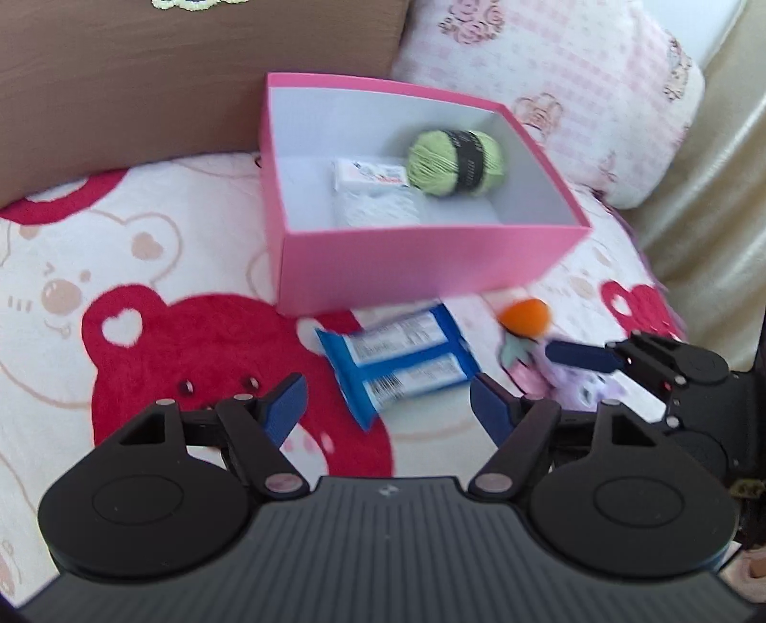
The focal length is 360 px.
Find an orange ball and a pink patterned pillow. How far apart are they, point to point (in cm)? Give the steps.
Orange ball: at (527, 318), depth ≈ 32.9 cm
Pink patterned pillow: at (602, 85), depth ≈ 39.3 cm
Gap across the image ≈ 38.4 cm
Depth gap = 39.3 - 32.9 = 6.4 cm
Total distance = √(gap across the image² + depth gap²) = √(38.4² + 6.4²) = 38.9 cm
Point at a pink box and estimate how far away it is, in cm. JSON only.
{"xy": [501, 238], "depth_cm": 26.4}
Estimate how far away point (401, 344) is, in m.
0.284
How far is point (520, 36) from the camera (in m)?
0.321
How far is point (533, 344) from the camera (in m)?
0.344
